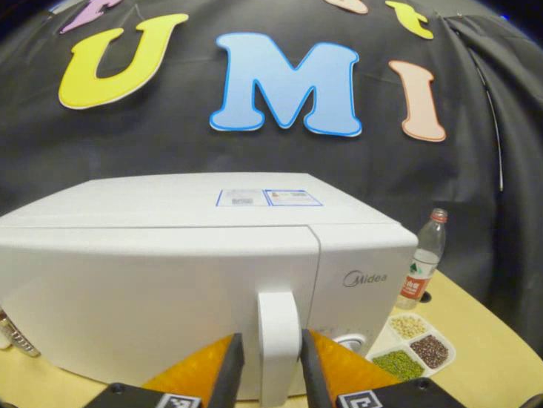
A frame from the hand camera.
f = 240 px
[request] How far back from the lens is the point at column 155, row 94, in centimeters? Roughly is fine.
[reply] Approx. 42 cm
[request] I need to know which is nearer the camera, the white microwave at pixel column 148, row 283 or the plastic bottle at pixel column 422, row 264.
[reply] The white microwave
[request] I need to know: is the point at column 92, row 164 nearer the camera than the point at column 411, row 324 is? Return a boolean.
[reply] False
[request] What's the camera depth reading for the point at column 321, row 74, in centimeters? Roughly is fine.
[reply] Approx. 50 cm
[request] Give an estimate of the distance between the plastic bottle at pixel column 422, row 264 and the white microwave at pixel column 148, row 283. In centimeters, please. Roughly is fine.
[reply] Approx. 43 cm
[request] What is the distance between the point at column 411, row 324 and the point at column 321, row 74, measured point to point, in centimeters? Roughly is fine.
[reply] Approx. 65 cm
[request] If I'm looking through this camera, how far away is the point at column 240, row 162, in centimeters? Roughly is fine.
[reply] Approx. 50 cm
